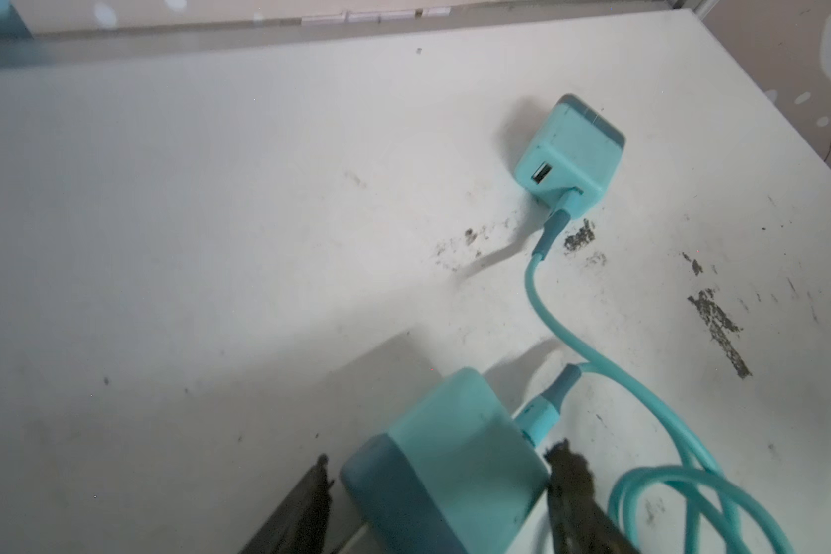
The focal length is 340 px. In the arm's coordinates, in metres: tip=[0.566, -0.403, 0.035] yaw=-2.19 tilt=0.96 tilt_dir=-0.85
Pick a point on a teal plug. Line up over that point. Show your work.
Teal plug: pixel (455, 438)
Spot straight below the gripper: (432, 484)
Offset right in the image: about 0.003 m
Offset up in the image: about 0.011 m
Image right, in the arm's axes = (cos(yaw), sin(yaw)) = (cos(-2.19), sin(-2.19)) = (-0.580, -0.814)
Image up, in the arm's axes = (-sin(yaw), cos(yaw)) = (0.814, -0.580)
Move = offset right * image right + offset up * image up = 0.003 * (-0.580, -0.814) + 0.011 * (0.814, -0.580) = (0.007, -0.009) m
Target = tip + move = (0.566, -0.403) + (0.007, -0.009) = (0.573, -0.412) m
Distance to move = sqrt(0.007^2 + (-0.009)^2) = 0.011 m
Lined up to begin with (within 0.02 m)? 0.011 < 0.02, so yes
